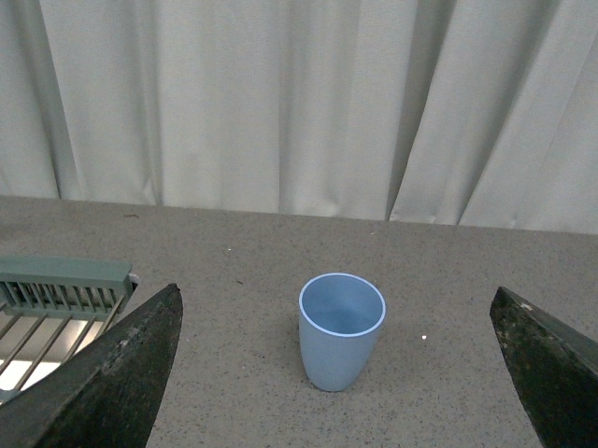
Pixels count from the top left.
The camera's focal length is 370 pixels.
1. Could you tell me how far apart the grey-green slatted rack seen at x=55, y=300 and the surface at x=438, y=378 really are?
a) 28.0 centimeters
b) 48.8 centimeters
b
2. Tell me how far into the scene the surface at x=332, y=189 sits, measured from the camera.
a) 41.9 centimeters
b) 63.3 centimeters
b
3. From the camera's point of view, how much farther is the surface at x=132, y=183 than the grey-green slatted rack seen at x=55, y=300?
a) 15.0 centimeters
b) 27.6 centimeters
a
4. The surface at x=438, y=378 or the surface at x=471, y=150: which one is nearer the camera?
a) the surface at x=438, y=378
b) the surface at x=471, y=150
a
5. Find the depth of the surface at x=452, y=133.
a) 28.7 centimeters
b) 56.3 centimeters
b
